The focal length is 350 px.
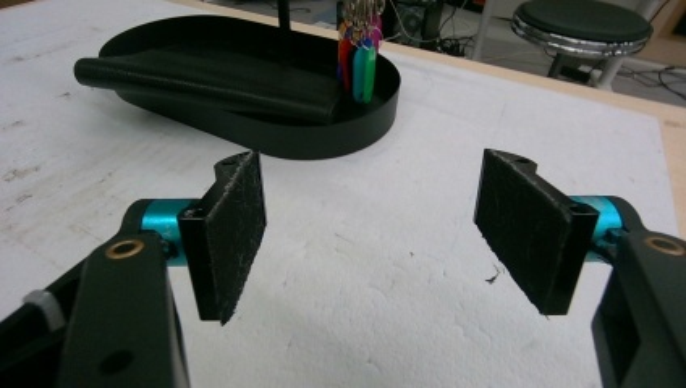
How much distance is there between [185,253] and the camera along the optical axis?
2.96 inches

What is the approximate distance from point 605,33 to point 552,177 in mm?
796

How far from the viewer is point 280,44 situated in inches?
14.62

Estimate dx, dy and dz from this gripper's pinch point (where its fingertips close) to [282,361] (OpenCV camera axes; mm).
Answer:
(-36, 69, 46)

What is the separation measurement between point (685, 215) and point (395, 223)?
19.1 centimetres

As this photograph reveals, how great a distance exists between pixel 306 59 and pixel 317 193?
7.77 inches

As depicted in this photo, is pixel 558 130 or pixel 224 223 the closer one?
pixel 224 223

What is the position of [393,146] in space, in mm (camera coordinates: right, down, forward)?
(40, -37, 276)

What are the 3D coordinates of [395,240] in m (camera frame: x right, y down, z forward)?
(0.031, 0.028, 0.210)

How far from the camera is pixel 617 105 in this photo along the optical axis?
13.09 inches

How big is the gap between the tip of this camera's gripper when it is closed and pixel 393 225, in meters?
0.108

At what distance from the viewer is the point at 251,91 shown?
245 millimetres

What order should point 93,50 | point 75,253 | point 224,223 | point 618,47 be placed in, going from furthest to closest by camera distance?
point 618,47, point 93,50, point 75,253, point 224,223

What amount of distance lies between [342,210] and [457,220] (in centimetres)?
7.3

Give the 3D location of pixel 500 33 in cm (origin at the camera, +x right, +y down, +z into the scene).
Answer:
(98.3, -99.8, 217.3)

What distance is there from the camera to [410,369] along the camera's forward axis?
15.7 centimetres

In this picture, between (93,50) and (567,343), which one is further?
(93,50)

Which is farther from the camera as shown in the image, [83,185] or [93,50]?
[93,50]

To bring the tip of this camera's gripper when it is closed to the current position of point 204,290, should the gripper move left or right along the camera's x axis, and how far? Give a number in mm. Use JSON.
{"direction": "left", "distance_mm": 39}

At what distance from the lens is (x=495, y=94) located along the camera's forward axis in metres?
0.338

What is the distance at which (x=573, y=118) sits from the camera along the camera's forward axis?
31.0 centimetres

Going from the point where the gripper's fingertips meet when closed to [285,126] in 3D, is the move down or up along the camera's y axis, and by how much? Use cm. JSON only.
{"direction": "up", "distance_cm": 5.2}

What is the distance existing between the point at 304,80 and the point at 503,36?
2.247 metres

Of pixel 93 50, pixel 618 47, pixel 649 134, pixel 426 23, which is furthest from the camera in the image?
pixel 426 23

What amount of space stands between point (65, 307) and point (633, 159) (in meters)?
0.348

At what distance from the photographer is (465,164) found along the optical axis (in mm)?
262

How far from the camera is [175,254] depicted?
3.22 inches
